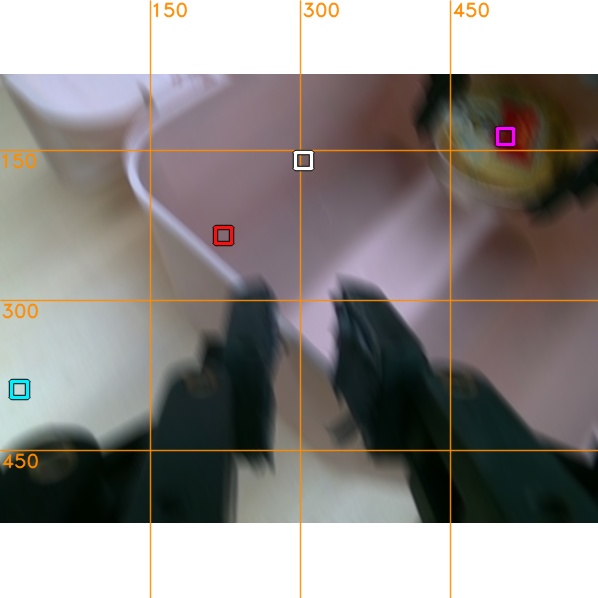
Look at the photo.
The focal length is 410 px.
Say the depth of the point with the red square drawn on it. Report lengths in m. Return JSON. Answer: {"result_m": 0.236}
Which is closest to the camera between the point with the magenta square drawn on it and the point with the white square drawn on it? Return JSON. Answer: {"result": "point with the magenta square drawn on it"}
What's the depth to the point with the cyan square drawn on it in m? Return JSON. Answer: {"result_m": 0.204}
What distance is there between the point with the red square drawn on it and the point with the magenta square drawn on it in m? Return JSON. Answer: {"result_m": 0.157}
